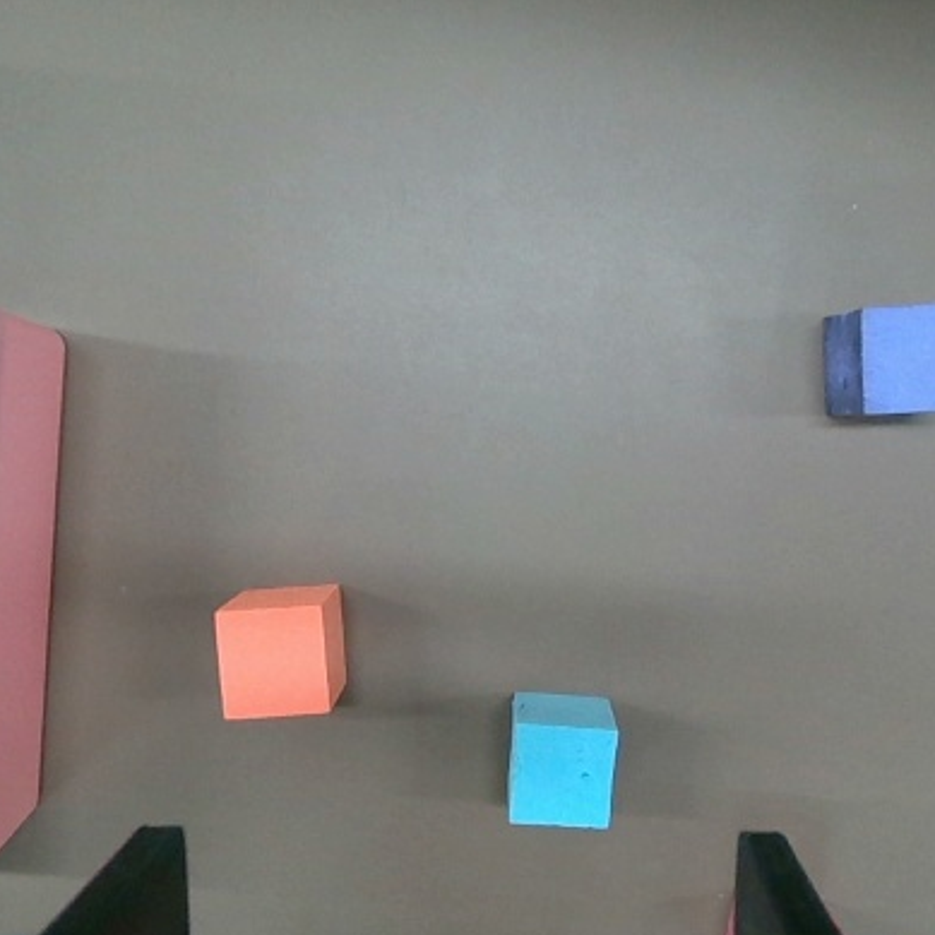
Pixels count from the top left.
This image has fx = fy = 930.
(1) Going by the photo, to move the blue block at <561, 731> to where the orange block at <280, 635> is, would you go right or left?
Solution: left
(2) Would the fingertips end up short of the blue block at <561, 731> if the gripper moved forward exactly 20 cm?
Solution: yep
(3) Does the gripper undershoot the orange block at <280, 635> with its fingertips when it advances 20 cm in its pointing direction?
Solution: yep
